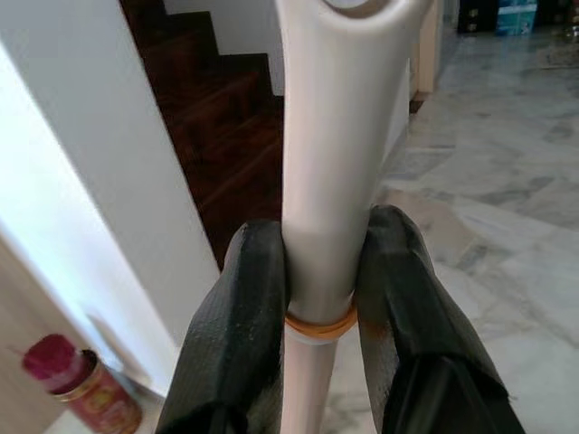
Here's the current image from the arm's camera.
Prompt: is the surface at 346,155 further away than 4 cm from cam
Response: yes

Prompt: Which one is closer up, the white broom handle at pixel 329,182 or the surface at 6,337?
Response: the white broom handle at pixel 329,182

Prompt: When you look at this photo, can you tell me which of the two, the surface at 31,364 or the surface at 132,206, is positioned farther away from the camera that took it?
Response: the surface at 31,364

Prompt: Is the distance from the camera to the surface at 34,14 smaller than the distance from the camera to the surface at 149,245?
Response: yes

